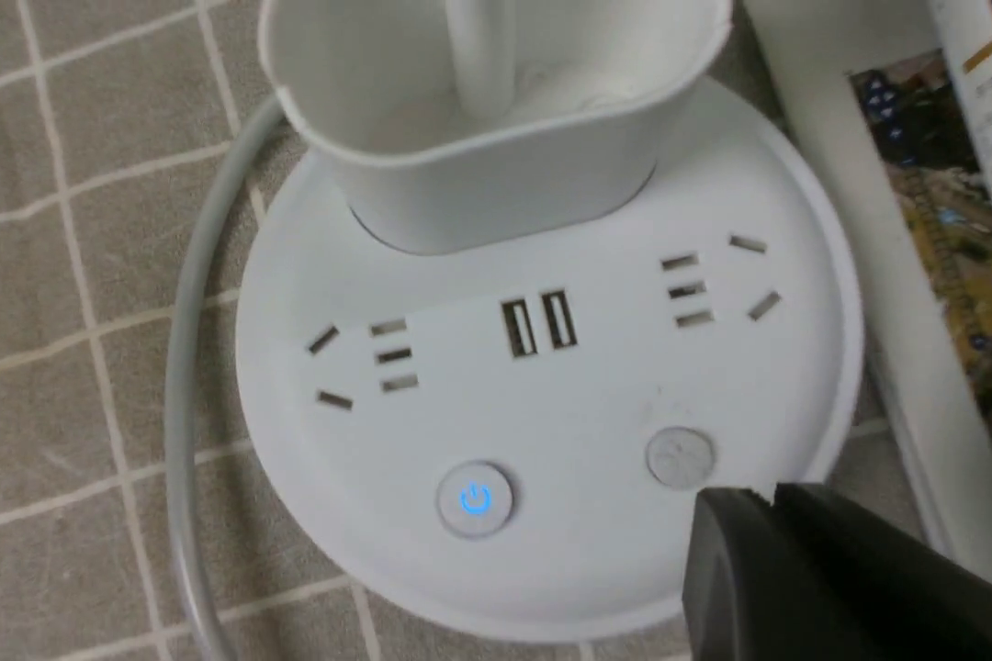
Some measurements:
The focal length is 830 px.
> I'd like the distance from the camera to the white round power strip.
About 170 mm.
